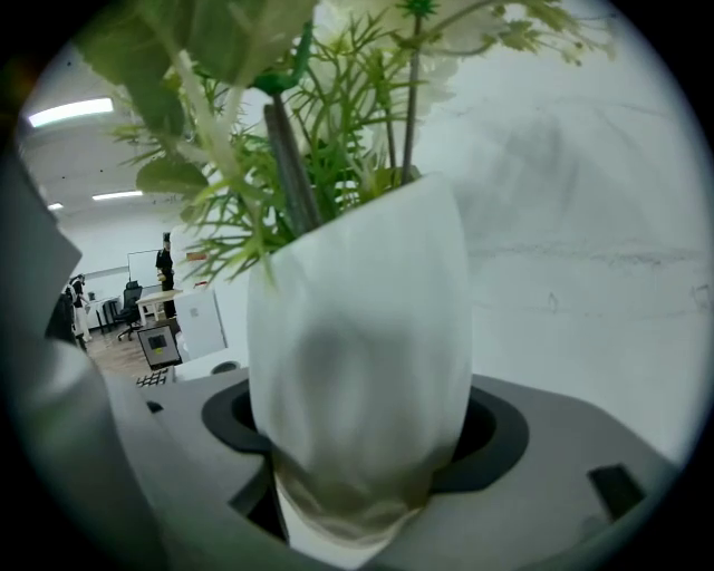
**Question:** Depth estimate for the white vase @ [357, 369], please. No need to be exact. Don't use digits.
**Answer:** seven centimetres

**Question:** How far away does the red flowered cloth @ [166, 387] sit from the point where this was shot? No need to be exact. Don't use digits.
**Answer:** no red flowered cloth in view

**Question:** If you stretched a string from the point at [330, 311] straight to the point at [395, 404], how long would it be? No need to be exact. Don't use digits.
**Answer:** five centimetres

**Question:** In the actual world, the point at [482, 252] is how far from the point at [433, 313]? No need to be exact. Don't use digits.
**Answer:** eight centimetres

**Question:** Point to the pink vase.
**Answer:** not in frame

